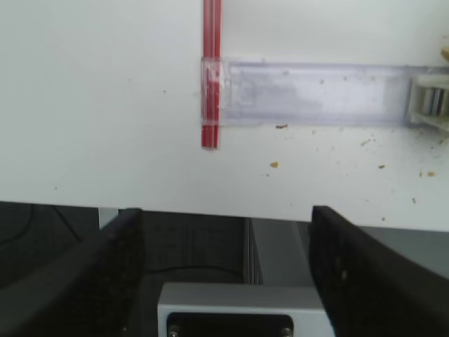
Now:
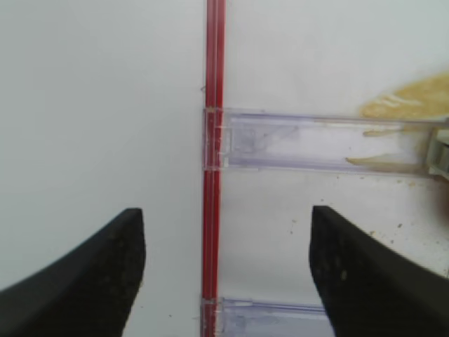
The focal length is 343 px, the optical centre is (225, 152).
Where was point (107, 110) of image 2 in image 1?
out of view
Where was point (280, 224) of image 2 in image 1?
out of view
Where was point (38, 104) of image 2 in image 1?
out of view
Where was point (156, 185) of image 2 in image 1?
out of view
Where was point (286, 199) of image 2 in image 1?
out of view
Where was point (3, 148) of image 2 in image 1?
out of view
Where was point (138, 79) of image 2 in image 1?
out of view
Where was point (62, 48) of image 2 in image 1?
out of view
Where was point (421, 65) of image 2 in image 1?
out of view
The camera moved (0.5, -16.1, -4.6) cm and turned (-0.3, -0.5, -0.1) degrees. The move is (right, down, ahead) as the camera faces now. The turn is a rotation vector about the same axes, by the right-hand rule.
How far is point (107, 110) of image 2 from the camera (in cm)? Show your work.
Match in image 1: out of view, so can't triangulate
Depth by eye ≈ 21.6 cm
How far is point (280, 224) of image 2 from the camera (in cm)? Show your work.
Match in image 1: out of view, so can't triangulate
Depth by eye ≈ 23.1 cm
